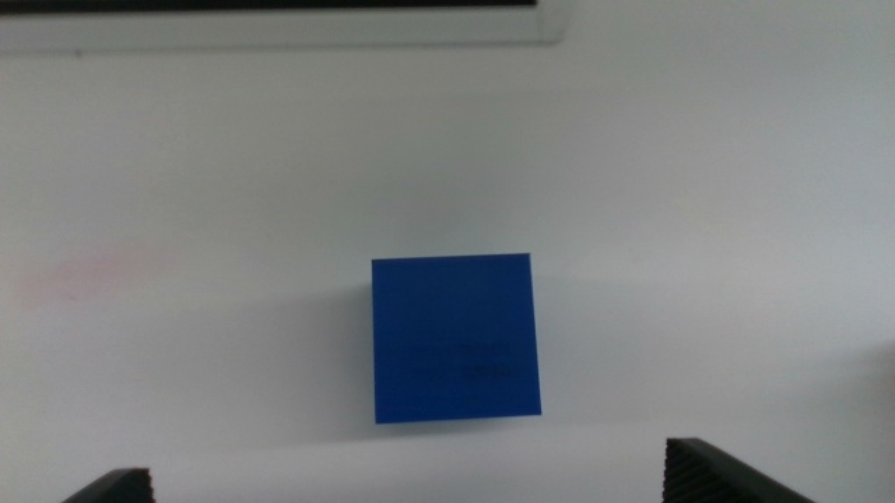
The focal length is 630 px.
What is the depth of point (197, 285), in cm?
24.8
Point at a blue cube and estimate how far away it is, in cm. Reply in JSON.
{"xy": [455, 347], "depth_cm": 19.6}
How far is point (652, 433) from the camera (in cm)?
23.7
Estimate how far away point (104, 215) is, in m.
0.25
